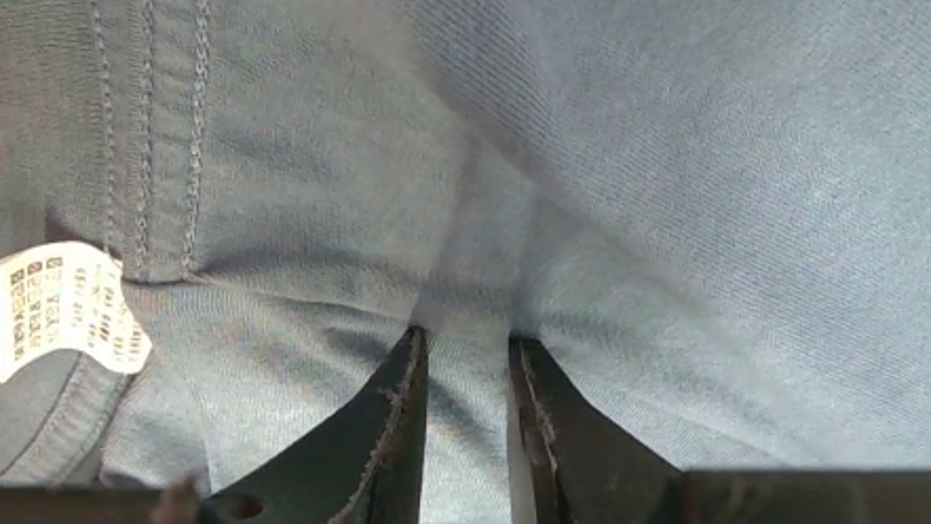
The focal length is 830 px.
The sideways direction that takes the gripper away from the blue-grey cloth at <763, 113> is left.
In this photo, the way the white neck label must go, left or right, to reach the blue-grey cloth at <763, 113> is right.
